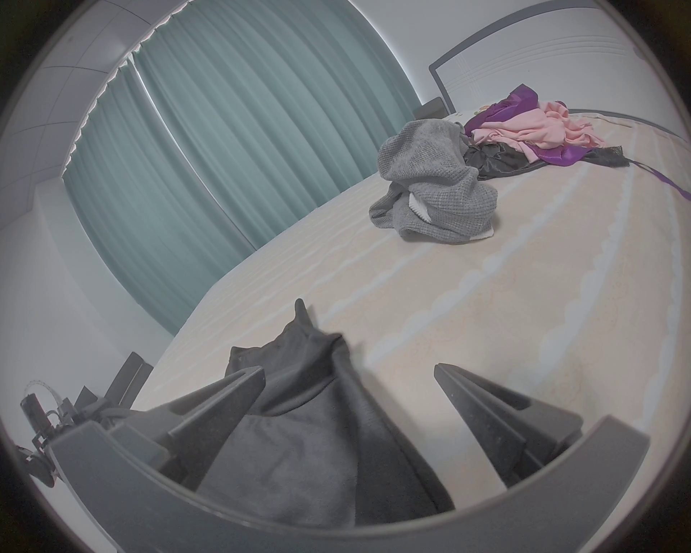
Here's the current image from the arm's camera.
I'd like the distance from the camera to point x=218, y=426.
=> That's 5.0 cm.
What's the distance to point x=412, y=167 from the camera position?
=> The camera is 18.9 cm from point x=412, y=167.
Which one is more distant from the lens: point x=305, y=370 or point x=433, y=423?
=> Point x=305, y=370 is deeper.
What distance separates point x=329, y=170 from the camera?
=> Roughly 121.8 cm from the viewpoint.
